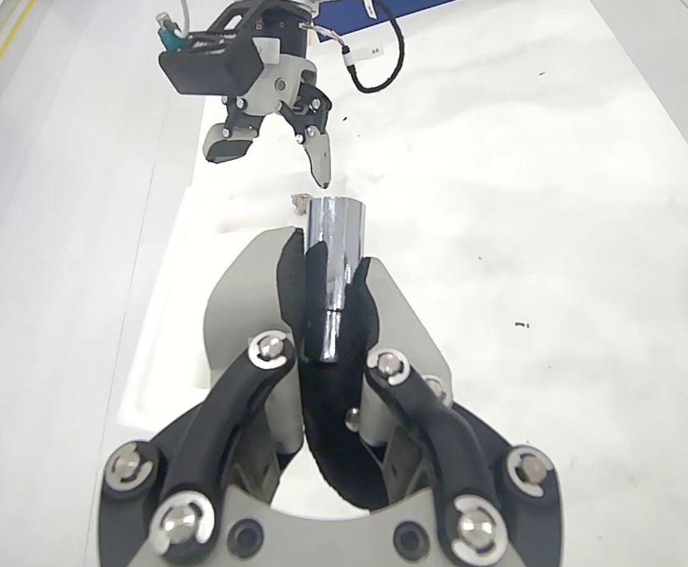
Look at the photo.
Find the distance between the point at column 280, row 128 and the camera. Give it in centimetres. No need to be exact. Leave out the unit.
56
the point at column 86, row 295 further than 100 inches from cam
No
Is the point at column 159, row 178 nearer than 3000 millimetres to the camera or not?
Yes
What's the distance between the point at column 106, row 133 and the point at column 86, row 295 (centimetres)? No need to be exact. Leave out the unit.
86
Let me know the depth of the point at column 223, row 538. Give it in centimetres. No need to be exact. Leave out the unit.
6
